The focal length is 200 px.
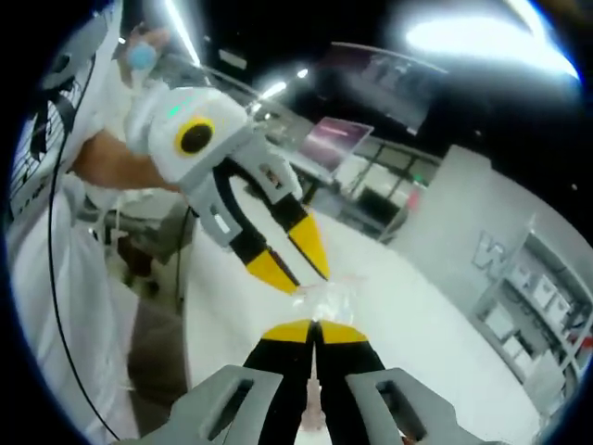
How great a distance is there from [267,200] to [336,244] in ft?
1.34

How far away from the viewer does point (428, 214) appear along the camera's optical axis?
8.037 feet

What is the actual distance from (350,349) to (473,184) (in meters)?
3.13

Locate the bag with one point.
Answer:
(326, 298)

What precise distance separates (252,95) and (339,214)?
379.1 cm

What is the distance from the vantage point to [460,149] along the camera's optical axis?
2.18 m

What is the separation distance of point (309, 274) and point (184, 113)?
0.27 meters

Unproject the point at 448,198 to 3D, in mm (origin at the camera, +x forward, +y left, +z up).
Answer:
(2274, -1992, 450)

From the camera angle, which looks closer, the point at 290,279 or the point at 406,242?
the point at 290,279

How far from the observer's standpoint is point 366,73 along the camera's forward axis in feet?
1.90

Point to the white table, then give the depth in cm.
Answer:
(435, 343), 31.6 cm

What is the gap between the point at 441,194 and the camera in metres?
2.35

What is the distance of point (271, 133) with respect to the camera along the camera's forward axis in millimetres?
4344

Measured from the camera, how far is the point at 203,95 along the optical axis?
8.8cm

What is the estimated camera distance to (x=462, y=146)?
2174mm

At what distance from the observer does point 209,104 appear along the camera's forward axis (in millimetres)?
93

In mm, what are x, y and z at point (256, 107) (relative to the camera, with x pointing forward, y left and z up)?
(3995, 1301, 3012)

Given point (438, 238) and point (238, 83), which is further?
point (238, 83)
